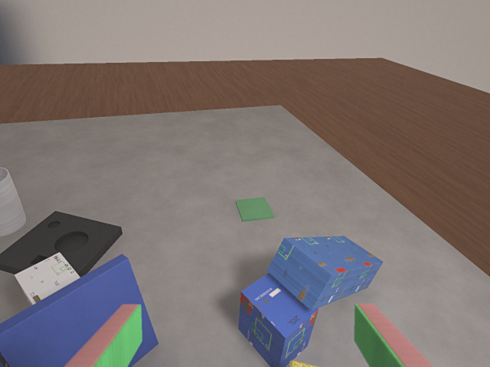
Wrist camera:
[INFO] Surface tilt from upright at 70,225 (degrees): 90°
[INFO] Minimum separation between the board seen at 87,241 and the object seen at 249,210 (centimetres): 17.4cm
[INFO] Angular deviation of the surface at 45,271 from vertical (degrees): 90°
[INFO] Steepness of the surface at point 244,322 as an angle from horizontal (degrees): 90°
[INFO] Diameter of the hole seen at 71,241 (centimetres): 4.0cm
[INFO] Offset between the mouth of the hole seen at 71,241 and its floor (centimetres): 0.8cm
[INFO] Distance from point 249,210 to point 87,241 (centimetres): 23.4cm
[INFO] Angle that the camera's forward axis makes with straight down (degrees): 56°
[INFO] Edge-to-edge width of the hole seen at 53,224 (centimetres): 1.5cm
